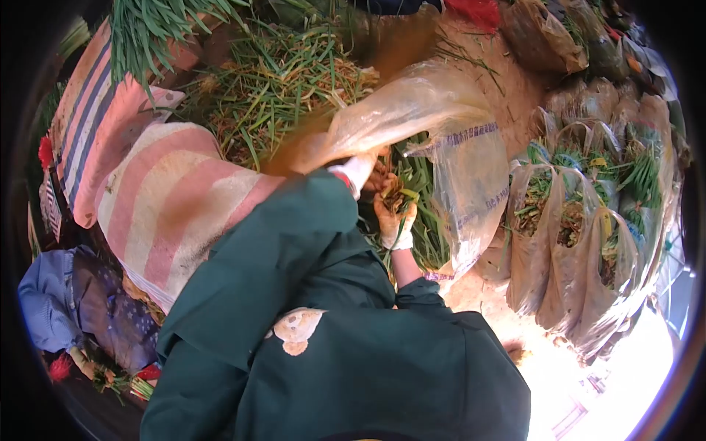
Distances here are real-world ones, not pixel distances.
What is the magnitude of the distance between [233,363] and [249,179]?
0.777ft

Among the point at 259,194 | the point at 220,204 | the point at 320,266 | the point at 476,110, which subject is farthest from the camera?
the point at 476,110

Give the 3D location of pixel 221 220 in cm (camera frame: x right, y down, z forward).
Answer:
(-16.3, 0.1, 24.2)

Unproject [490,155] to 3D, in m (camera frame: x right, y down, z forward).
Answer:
(0.300, -0.142, 0.424)

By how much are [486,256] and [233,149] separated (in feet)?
2.81

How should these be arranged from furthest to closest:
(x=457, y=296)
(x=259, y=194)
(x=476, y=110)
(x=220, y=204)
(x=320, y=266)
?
(x=457, y=296), (x=476, y=110), (x=320, y=266), (x=259, y=194), (x=220, y=204)

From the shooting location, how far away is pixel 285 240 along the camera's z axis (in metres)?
0.23

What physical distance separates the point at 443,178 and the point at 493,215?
0.19 meters

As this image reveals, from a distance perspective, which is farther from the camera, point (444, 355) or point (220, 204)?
point (220, 204)

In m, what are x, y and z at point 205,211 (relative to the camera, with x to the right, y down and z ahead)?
(-0.182, -0.009, 0.229)

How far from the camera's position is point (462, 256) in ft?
1.43

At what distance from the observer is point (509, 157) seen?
76.6 centimetres

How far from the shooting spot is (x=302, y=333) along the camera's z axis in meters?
0.19

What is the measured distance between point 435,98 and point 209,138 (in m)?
0.39

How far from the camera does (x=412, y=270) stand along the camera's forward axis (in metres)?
0.43

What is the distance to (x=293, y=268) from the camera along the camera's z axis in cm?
25.7

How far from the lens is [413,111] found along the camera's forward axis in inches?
9.46

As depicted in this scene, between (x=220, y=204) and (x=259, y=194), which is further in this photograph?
(x=259, y=194)

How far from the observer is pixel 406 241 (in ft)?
1.40

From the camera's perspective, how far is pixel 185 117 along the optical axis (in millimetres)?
349

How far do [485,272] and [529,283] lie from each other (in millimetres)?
247

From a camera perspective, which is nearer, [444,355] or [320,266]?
[444,355]

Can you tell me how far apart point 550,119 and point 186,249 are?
1180 millimetres
